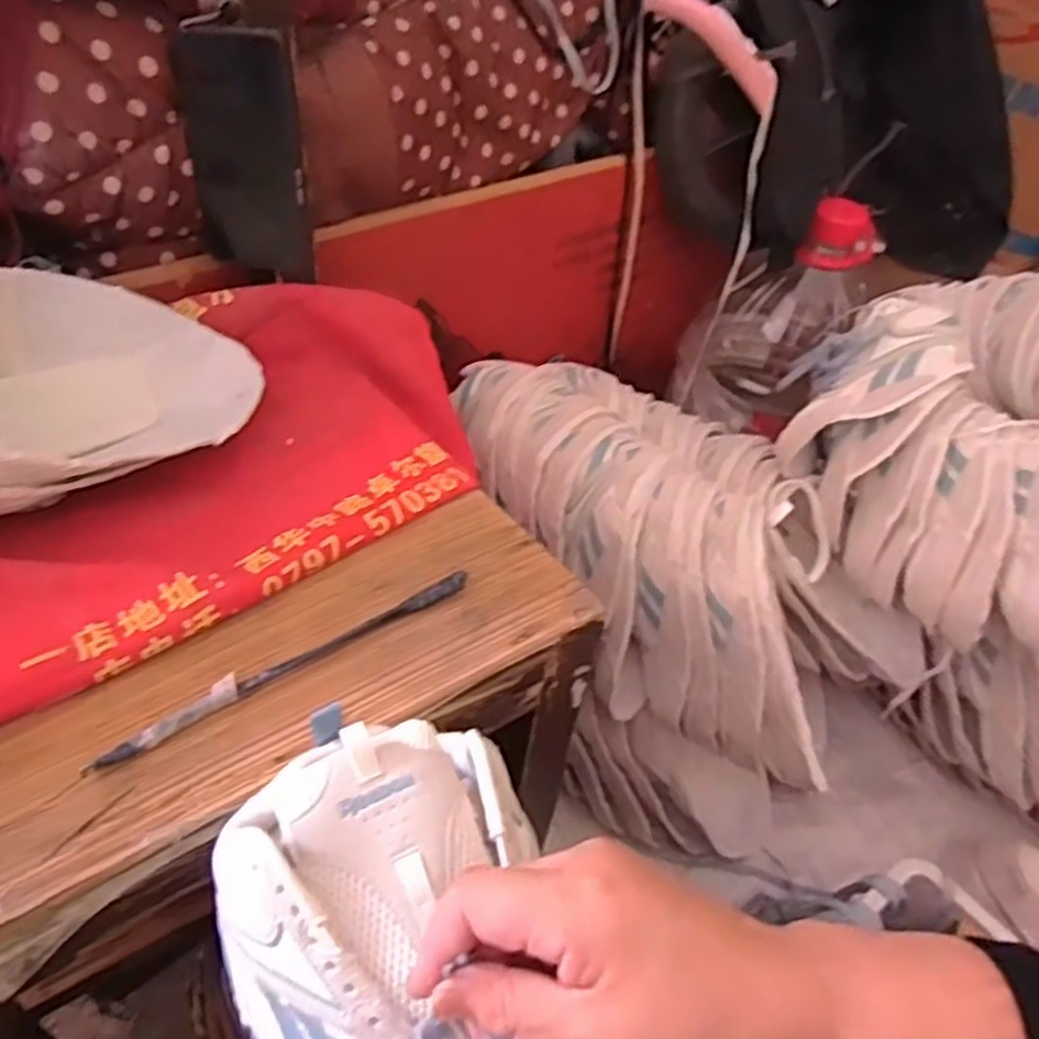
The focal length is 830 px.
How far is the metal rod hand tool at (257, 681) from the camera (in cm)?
45.9
